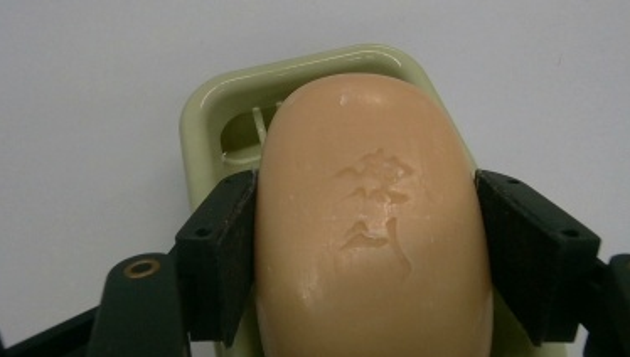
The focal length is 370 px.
Q1. Please report the distance between the lens and the surface at (278, 223). (in cm)
A1. 8.0

Q2. Determine whether the surface at (133, 199) is located at a distance greater than 7 centimeters from the camera. (Y/N)
A2. Y

Q3. Which is the far one, the surface at (346, 211) or the surface at (209, 147)?
A3. surface at (209, 147)

Q4. Depth reading at the surface at (573, 270) in cm?
A4. 6.4

Q5. For this image, determine the depth of the surface at (491, 5). (in cm)
A5. 18.2

Q6. Camera distance of the surface at (443, 199) in cm?
A6. 7.9

